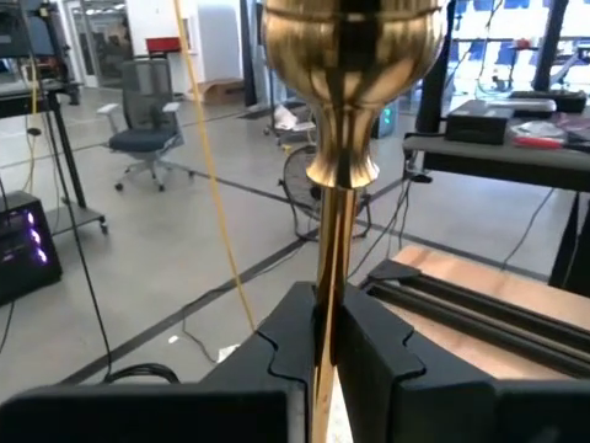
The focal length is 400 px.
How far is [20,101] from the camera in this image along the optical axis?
2.004 m

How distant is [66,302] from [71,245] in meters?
0.652

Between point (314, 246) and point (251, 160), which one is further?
point (251, 160)

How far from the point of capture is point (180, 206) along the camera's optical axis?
10.081ft

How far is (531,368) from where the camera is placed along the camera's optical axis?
0.459 meters

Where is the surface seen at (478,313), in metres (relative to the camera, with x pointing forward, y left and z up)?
(0.551, -0.251, -0.126)

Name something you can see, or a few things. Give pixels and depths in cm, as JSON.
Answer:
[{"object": "brass candle stick holder", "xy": [341, 74], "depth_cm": 7.2}]

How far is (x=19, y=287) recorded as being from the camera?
80.01 inches

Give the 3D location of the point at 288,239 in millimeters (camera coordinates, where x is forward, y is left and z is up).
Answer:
(2566, 46, -116)

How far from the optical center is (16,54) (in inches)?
73.41

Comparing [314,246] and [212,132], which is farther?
[212,132]

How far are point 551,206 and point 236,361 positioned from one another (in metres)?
3.493

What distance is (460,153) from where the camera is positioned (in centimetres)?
77.8

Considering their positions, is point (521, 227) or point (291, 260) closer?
point (291, 260)

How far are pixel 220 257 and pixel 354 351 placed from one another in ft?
7.697

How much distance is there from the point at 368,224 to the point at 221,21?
4.308 meters

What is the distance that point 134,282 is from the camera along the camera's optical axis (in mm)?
2157

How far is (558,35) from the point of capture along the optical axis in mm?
608
